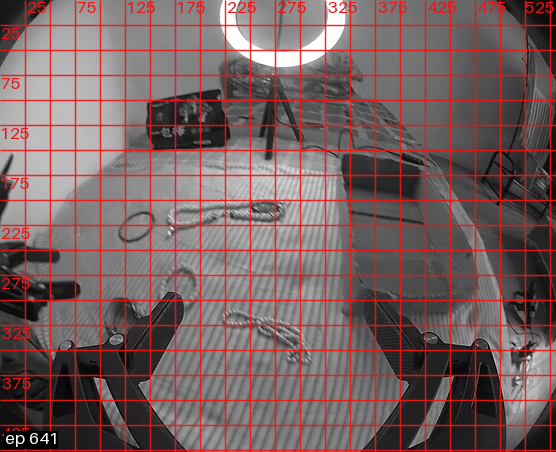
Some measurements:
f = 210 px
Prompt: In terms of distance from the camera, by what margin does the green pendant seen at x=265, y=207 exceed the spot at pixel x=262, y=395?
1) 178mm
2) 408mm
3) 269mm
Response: 1

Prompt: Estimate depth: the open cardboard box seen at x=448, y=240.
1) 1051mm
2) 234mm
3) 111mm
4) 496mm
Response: 2

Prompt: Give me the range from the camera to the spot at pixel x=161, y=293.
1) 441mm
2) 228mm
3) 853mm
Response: 2

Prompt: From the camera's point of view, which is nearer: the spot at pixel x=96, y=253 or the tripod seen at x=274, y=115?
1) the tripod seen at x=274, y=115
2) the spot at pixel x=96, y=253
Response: 2

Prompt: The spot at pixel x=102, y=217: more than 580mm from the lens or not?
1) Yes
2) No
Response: 2

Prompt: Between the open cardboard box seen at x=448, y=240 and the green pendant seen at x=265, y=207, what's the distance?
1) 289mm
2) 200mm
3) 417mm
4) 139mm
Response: 1

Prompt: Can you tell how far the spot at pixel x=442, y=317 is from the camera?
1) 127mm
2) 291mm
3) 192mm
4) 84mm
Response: 3

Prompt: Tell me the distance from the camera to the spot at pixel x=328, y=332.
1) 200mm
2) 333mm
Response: 1

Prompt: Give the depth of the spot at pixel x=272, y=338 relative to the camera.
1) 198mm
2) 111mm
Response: 1

